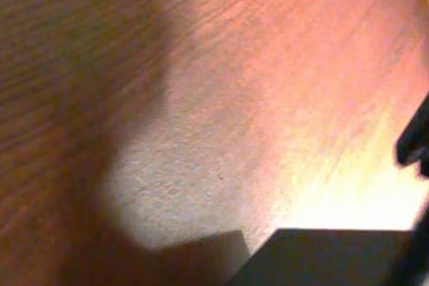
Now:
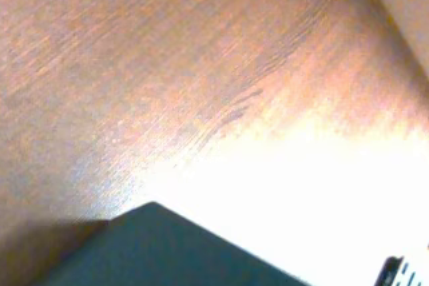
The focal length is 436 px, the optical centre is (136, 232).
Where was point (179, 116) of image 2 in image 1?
[325, 119]
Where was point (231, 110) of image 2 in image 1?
[357, 124]
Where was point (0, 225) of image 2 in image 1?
[174, 237]
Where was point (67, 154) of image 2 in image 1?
[241, 143]
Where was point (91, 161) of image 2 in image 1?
[260, 158]
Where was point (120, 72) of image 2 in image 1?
[287, 47]
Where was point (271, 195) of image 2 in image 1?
[374, 229]
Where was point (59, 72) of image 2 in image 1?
[240, 25]
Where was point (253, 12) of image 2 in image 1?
[373, 15]
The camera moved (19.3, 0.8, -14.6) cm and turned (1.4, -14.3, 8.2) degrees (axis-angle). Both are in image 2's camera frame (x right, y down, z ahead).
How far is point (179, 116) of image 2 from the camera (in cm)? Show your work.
In image 1: (325, 119)
Lens distortion: small
Without the rotation = (325, 119) rotated by (-1.4, 14.3, -8.2) degrees = (449, 76)
Shift in x = 449 - 179 = 270 px
Pixels from centre = 449 - 136 = 313 px
Depth = (focal length × move right - pixels from centre × move ahead) / shift = (436 × 19.3 - 313 × (-14.6)) / 270 = (8414.8 - (-4569.8)) / 270 = 12984.6 / 270 = 48.1 cm
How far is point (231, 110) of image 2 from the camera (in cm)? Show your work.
In image 1: (357, 124)
Lens distortion: small
Without the rotation = (357, 124) rotated by (-1.4, 14.3, -8.2) degrees = (493, 73)
Shift in x = 493 - 231 = 262 px
Pixels from centre = 493 - 136 = 357 px
Depth = (focal length × move right - pixels from centre × move ahead) / shift = (436 × 19.3 - 357 × (-14.6)) / 262 = (8414.8 - (-5212.2)) / 262 = 13627 / 262 = 52.0 cm
